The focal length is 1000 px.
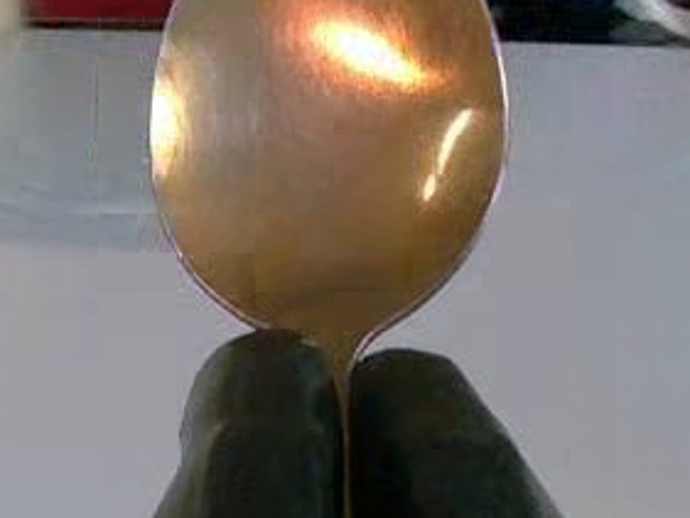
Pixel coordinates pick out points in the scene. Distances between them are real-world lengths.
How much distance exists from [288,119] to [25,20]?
813mm

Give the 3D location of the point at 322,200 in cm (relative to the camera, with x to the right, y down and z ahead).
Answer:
(-0.3, -0.7, 11.6)

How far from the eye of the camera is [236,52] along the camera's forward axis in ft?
0.39

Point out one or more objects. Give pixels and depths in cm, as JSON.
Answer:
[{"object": "metal spoon", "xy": [330, 84], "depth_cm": 11.7}]

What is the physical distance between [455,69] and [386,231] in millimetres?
21

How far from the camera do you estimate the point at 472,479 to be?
0.07m

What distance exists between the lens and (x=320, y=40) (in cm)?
11.8

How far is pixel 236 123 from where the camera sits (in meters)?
0.12

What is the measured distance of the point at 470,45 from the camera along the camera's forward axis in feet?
0.39

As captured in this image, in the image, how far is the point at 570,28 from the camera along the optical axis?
2.859 feet

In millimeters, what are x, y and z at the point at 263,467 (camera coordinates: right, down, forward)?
(-6, 15, 70)

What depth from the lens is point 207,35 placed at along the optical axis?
4.73 inches

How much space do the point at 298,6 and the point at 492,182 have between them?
31 millimetres

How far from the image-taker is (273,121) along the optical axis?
0.12m

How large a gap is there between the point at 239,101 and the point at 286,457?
0.06m
